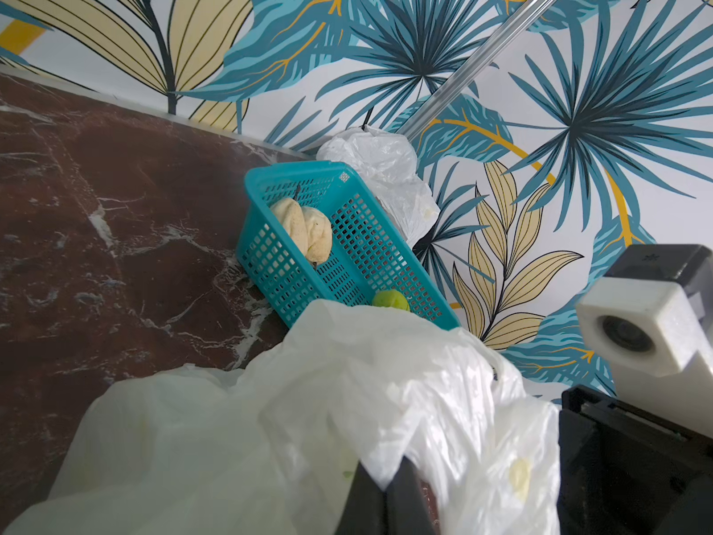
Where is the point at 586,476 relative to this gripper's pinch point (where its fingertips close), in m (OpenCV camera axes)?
(0.105, 0.047, 0.043)

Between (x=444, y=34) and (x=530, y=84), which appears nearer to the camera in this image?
(x=444, y=34)

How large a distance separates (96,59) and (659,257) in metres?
0.534

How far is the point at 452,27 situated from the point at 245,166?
0.501 meters

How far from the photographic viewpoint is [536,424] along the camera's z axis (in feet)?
0.324

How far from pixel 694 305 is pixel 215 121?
1.944ft

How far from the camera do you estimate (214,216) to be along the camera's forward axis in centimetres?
39.7

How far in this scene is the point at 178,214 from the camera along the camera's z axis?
36.2 cm

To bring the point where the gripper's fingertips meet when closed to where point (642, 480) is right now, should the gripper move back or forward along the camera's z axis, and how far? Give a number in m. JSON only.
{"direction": "forward", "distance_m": 0.034}

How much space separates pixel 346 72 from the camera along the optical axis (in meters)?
0.563

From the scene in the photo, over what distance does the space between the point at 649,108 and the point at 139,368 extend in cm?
90.0

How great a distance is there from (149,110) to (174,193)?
0.138 meters

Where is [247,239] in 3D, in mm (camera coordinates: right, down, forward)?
(-121, -30, 351)

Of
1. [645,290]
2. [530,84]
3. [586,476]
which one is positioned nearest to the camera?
[645,290]

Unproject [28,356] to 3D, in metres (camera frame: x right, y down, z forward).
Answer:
(-0.221, 0.056, 0.224)

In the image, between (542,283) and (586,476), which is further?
(542,283)

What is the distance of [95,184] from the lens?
12.37 inches

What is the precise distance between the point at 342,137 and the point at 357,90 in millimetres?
93

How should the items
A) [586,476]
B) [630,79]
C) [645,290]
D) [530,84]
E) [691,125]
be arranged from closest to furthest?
[645,290] → [586,476] → [691,125] → [630,79] → [530,84]

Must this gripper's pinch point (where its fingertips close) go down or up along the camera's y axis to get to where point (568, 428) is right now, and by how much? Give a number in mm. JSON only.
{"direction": "down", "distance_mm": 30}

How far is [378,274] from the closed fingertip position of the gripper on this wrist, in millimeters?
453

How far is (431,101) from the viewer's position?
773mm

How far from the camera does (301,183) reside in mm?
409

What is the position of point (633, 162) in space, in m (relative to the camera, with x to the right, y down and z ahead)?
(0.576, -0.205, 0.570)

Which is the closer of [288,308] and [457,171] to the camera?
[288,308]

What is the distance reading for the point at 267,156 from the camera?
0.548 meters

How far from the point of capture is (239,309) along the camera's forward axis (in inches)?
13.95
